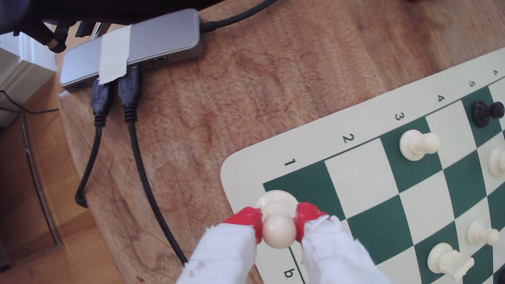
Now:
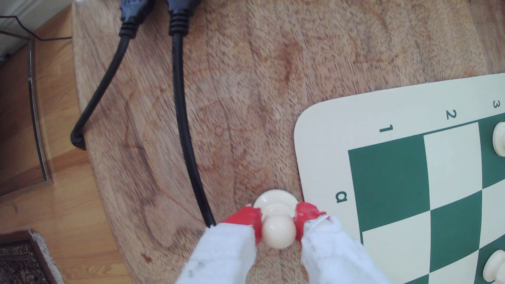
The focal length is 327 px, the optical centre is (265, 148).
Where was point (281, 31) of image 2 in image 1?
[200, 105]
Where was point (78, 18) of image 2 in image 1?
[64, 111]
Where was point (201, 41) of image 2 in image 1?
[149, 122]
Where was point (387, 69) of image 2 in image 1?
[283, 116]
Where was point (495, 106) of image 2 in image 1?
[398, 118]
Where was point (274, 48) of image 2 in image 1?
[197, 119]
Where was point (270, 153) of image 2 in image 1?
[208, 194]
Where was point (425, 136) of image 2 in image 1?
[326, 161]
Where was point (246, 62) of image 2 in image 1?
[181, 132]
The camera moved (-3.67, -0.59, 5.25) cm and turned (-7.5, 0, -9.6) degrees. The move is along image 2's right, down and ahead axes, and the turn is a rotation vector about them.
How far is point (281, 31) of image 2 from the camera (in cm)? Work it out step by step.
Same point in image 1: (200, 105)
Lens distortion: too large to triangulate
Estimated depth: about 12.6 cm
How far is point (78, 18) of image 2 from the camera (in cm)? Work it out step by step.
Same point in image 1: (64, 111)
Lens distortion: too large to triangulate
Estimated depth: about 12.7 cm
